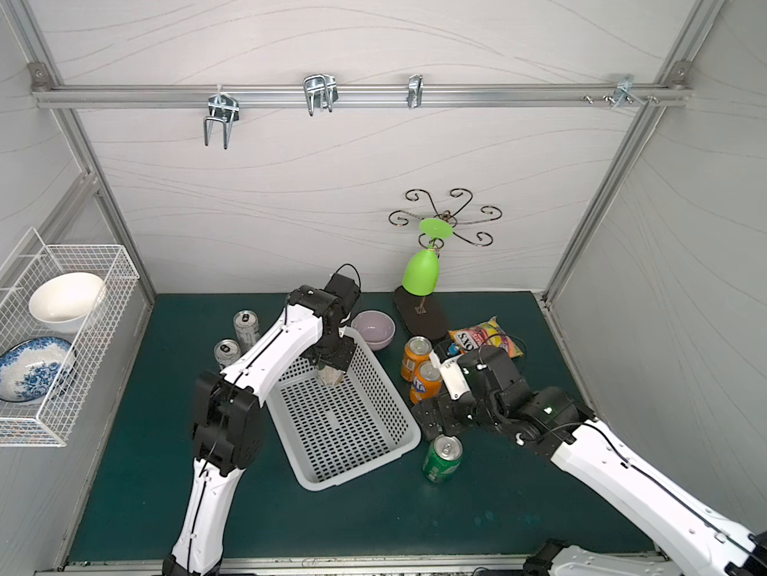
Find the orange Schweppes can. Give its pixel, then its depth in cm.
(425, 386), 93.8 cm
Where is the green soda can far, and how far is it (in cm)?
(443, 457), 81.2 cm
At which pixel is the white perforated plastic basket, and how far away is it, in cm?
(338, 426), 96.7 cm
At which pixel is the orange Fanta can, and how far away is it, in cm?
(417, 349), 99.0 cm
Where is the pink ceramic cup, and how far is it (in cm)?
(378, 329), 113.0 cm
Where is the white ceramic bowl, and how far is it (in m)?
(61, 303), 0.758 m
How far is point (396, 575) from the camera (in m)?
0.788
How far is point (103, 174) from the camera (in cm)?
96.5
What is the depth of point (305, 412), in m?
0.994
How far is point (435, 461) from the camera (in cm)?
82.2
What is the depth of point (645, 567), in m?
0.525
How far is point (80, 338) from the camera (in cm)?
63.4
